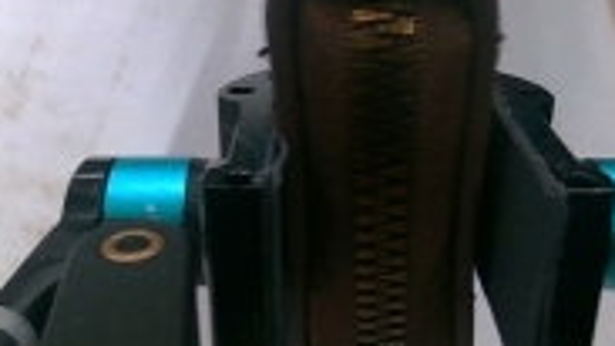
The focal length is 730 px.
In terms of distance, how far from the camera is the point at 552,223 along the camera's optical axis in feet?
0.25

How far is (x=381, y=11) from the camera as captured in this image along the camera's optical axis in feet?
0.25

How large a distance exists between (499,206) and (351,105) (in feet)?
0.08

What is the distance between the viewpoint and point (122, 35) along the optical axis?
19.7 centimetres

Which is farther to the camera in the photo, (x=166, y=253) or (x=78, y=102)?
(x=78, y=102)

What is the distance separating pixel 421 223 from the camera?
8.8 centimetres

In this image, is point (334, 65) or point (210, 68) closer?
point (334, 65)

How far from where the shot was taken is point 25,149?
17.1cm

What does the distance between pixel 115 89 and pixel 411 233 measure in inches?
4.65

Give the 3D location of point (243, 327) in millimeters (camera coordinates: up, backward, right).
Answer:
(-17, -84, -7)

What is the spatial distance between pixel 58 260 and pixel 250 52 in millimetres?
127

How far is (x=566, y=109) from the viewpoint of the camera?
202 mm

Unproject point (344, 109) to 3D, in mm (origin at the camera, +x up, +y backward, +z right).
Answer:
(7, -82, 4)

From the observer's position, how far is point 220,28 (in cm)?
20.4

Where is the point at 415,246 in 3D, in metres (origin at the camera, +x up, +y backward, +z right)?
(-0.009, -0.089, 0.013)

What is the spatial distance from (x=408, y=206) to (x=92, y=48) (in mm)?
132

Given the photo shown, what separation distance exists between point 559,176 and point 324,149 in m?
0.03

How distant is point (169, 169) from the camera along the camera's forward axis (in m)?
0.09

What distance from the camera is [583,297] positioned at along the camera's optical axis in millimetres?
78

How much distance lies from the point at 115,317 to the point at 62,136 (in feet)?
0.39
